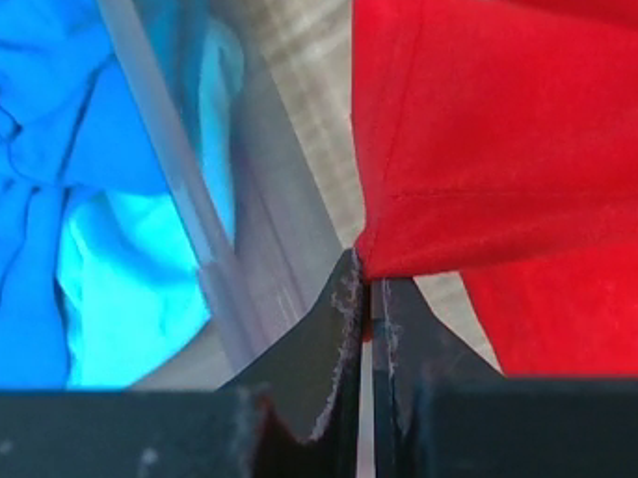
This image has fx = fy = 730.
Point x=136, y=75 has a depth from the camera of 18 cm.
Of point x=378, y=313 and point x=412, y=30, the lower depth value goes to point x=378, y=313.
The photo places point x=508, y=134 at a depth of 21 cm.
